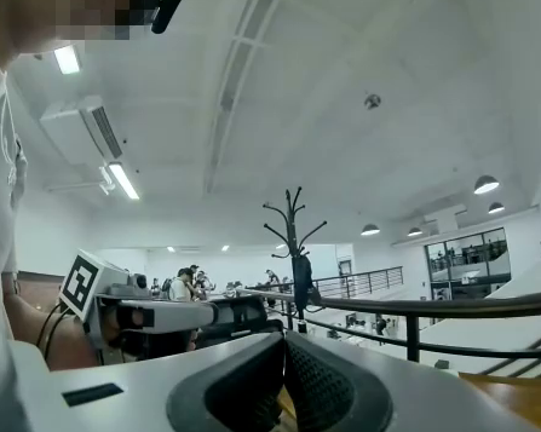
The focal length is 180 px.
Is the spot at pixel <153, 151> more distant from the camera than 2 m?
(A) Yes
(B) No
A
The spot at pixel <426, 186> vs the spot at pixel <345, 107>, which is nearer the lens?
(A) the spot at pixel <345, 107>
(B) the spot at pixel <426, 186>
A
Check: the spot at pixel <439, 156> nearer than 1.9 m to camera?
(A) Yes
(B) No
B
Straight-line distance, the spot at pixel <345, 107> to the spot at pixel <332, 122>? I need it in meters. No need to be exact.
0.4 m
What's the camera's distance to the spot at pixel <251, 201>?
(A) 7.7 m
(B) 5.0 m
B
